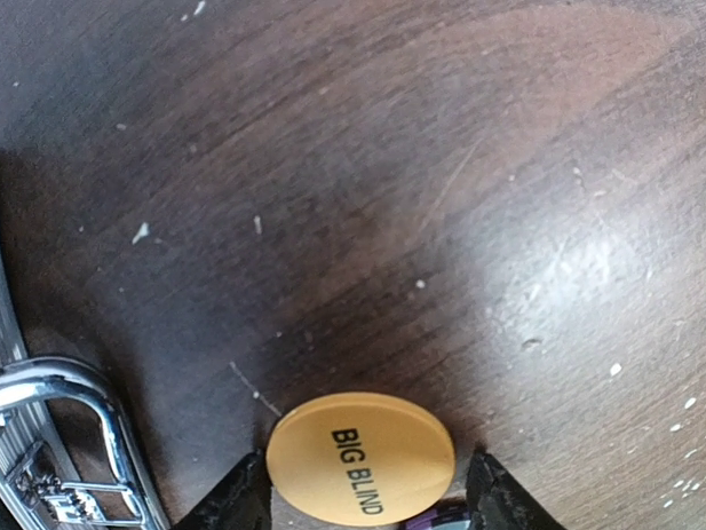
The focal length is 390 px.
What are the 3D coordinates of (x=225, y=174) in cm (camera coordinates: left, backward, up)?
(2.4, -7.0, 1.7)

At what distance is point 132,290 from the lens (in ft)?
0.26

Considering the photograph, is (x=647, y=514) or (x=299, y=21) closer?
(x=299, y=21)

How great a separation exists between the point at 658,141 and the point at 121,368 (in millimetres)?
139

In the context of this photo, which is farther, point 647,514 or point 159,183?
point 647,514

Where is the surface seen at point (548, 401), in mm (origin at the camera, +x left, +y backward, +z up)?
(-48, -83, -34)

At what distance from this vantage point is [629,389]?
0.08 m

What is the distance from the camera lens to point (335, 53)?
0.06 metres

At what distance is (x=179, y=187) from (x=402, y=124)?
45 millimetres

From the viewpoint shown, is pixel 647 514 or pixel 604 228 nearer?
pixel 604 228

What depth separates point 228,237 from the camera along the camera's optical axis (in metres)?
0.07

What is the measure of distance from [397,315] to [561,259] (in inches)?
1.43

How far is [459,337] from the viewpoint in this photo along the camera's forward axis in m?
0.08

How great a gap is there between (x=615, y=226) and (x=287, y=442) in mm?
89

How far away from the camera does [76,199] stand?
73 millimetres

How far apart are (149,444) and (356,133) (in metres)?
0.10

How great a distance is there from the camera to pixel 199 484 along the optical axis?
98mm

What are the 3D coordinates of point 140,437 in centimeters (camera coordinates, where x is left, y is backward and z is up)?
(6.3, -9.4, -5.0)

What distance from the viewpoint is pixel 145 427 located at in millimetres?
92

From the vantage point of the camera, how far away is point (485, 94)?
0.06m
